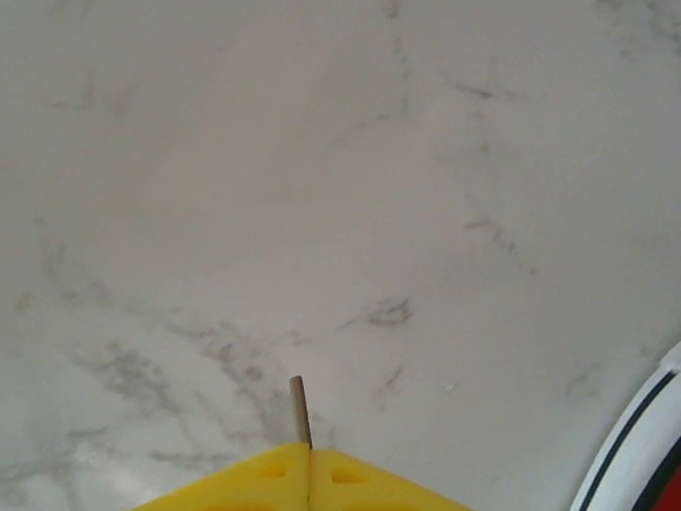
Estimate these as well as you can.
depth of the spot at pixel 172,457 The spot at pixel 172,457 is at a depth of 6.3 in.
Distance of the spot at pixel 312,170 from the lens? The spot at pixel 312,170 has a depth from the camera of 6.4 in.
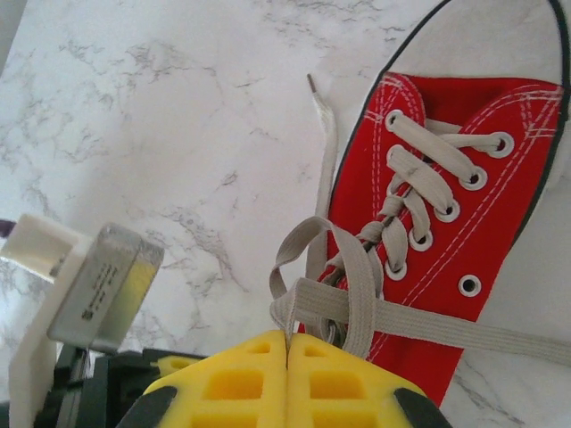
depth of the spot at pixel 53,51 The spot at pixel 53,51 is at a depth of 16.6 in.
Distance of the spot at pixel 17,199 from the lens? The spot at pixel 17,199 has a depth from the camera of 15.6 in.
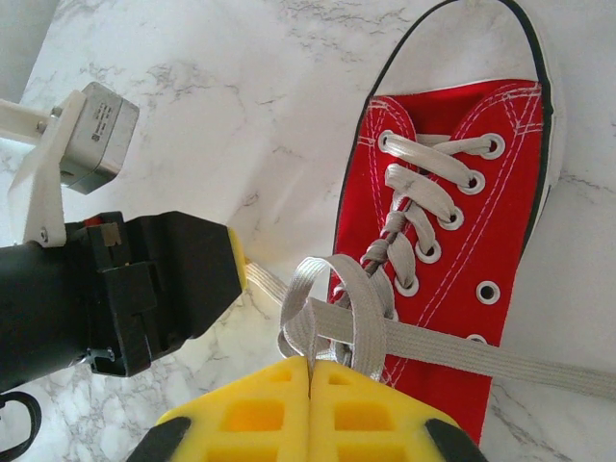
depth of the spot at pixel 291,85 The spot at pixel 291,85 is at a depth of 10.1 in.
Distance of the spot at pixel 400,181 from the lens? The spot at pixel 400,181 has a depth from the camera of 5.7 in.
